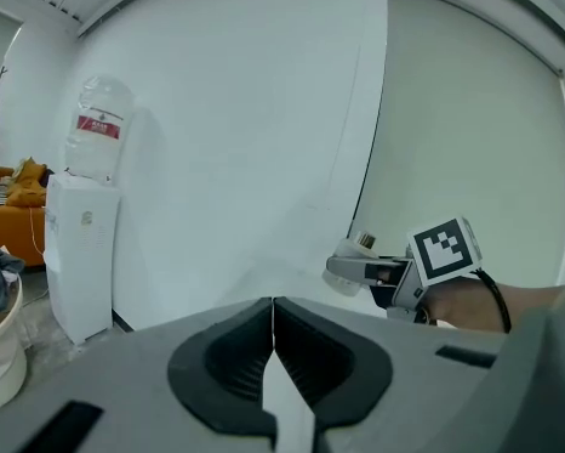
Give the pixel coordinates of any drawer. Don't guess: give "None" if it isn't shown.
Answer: None
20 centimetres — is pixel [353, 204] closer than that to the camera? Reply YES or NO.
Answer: NO
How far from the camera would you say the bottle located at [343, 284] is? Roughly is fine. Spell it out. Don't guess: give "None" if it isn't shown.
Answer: Twenty-six centimetres
